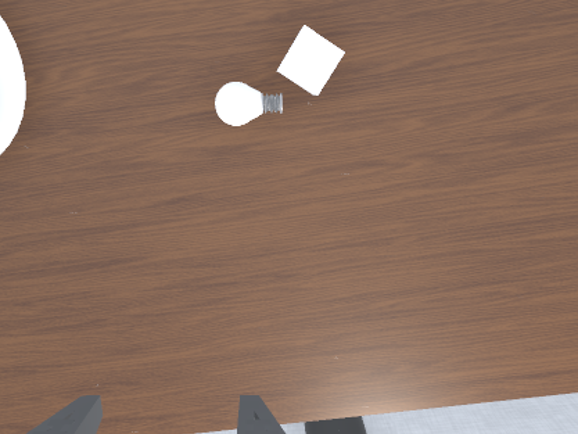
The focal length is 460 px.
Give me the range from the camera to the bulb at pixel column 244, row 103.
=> 36.4 cm
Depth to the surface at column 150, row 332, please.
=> 45.1 cm
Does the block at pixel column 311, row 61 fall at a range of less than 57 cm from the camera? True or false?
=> true
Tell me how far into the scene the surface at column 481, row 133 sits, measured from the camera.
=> 41.5 cm
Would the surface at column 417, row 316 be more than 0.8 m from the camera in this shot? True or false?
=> false
